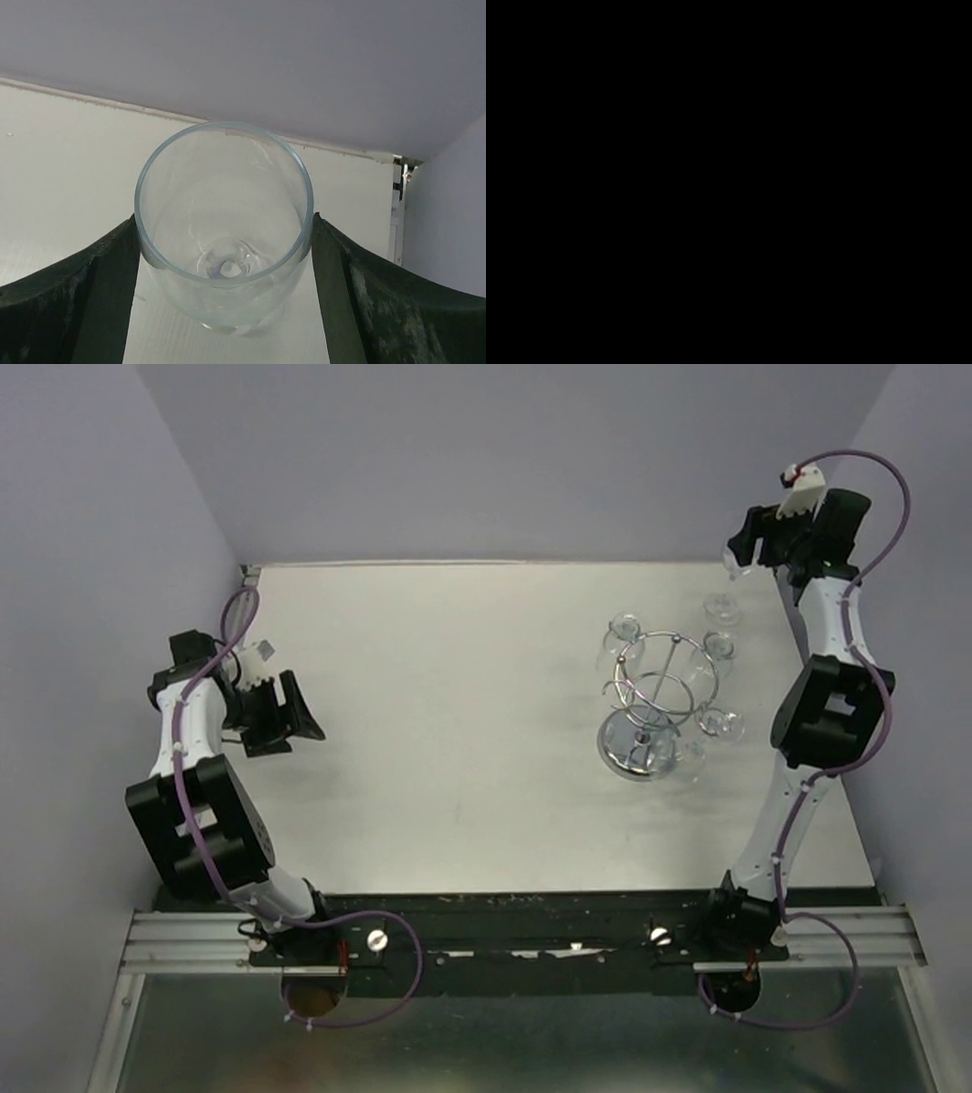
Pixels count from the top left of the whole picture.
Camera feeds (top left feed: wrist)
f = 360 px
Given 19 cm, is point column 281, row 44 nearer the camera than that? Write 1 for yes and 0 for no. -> 0
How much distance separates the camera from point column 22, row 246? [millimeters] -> ~332 mm
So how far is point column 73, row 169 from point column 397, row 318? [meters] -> ~0.357 m
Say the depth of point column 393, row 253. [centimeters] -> ~34.7 cm
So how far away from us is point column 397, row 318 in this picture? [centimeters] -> ~6.9 cm
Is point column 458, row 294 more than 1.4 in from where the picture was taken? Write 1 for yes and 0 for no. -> 1
